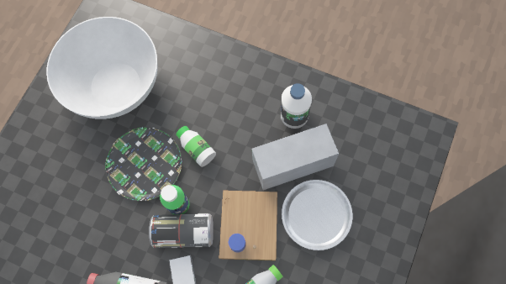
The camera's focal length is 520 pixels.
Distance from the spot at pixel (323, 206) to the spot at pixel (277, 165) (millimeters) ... 147
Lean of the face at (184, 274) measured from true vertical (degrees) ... 90
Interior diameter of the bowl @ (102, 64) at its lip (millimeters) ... 232
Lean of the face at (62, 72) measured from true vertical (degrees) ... 27
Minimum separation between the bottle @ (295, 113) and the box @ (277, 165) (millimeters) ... 40
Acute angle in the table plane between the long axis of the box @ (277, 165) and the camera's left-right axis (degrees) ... 19
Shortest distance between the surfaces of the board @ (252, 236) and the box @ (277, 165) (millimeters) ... 6
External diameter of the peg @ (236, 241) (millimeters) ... 34
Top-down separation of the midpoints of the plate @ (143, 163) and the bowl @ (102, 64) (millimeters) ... 209
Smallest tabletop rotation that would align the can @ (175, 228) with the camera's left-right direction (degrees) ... 1
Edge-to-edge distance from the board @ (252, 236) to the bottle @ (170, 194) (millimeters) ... 71
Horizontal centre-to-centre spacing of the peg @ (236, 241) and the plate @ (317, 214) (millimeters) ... 176
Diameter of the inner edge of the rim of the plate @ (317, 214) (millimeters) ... 139
